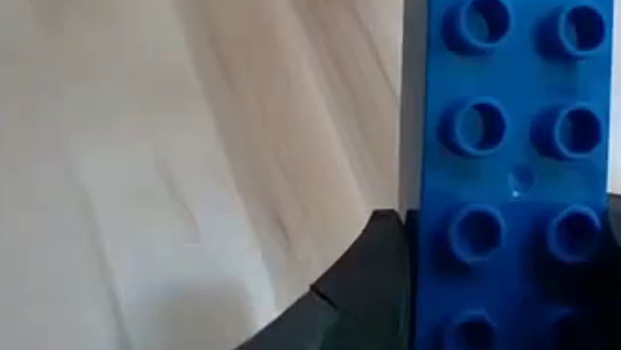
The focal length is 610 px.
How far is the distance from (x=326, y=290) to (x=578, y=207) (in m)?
0.040

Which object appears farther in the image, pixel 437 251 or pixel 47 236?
pixel 47 236

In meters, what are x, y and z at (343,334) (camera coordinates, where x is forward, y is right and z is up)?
(0.066, 0.004, -0.017)

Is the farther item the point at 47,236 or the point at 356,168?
the point at 356,168

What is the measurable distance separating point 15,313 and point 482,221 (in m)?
0.133

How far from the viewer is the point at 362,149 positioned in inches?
9.22

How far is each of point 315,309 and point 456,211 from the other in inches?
1.11

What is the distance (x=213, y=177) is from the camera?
0.679ft

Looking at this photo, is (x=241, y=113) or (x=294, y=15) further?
(x=294, y=15)

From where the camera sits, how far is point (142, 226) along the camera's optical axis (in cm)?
19.3

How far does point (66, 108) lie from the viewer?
0.198m

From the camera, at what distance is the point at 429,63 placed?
9.0 cm

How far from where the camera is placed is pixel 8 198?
182 millimetres

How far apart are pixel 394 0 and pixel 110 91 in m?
0.132

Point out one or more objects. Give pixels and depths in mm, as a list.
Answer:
- blue eight-stud brick (509, 153): 90 mm

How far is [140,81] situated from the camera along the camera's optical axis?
8.27 inches

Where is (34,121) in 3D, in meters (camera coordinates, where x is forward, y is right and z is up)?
(0.193, -0.080, 0.016)

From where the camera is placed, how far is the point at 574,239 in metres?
0.088
